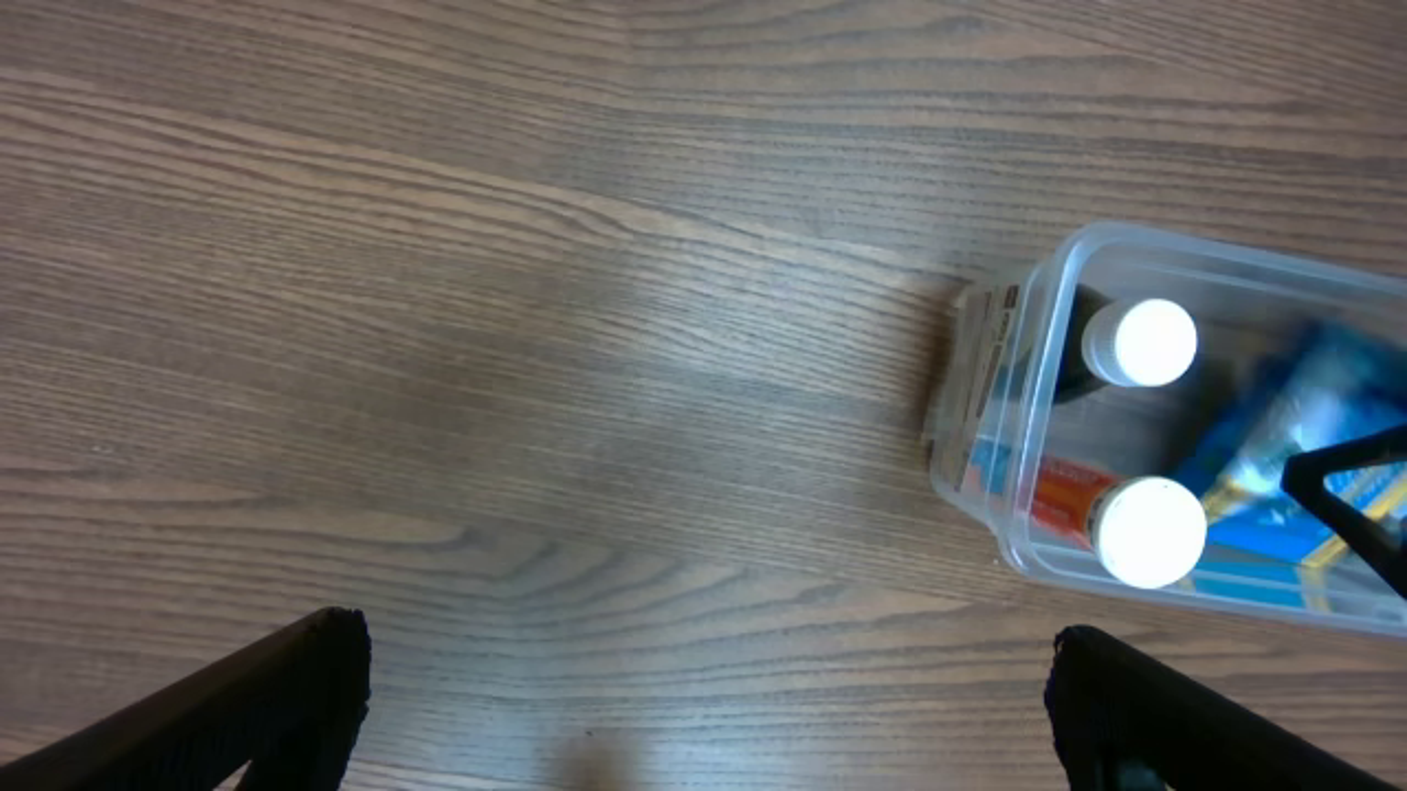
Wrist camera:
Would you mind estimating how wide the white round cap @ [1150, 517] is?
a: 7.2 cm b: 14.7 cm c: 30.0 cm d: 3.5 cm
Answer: d
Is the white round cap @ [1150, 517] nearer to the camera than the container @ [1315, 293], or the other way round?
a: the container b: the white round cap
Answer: b
